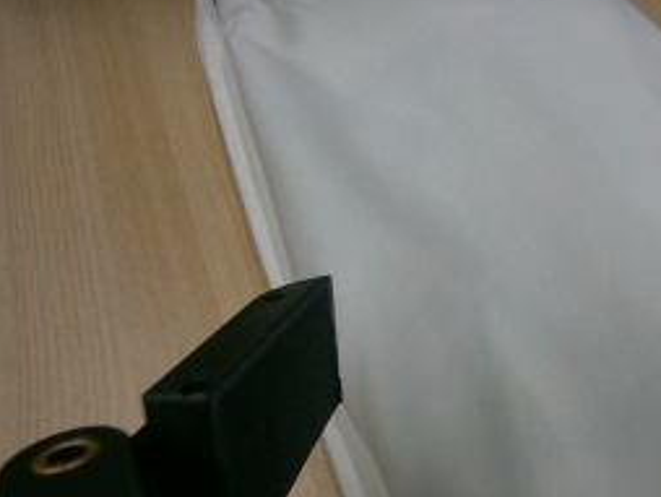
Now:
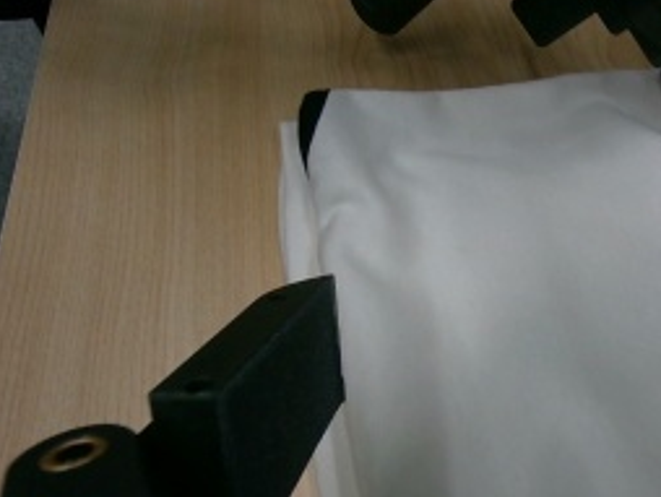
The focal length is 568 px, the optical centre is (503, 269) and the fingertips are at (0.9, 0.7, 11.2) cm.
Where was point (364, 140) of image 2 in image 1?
out of view
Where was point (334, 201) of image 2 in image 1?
[235, 10]
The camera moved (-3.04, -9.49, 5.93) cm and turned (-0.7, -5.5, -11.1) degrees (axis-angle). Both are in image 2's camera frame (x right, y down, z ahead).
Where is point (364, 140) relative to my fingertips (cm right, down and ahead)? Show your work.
Same point in image 1: out of view, so can't triangulate
Depth ≈ 19.0 cm
Right of the camera = (x - centre x) · depth / focal length = (364 - 503) · 19.0 / 568 = -4.6 cm
Down from the camera = (y - centre y) · depth / focal length = (140 - 269) · 19.0 / 568 = -4.3 cm
Offset = (right, down, depth) - fingertips = (-4.6, -4.3, 19.0) - (0.9, 0.7, 11.2) = (-5.5, -5.0, 7.8) cm
Between the fingers? no
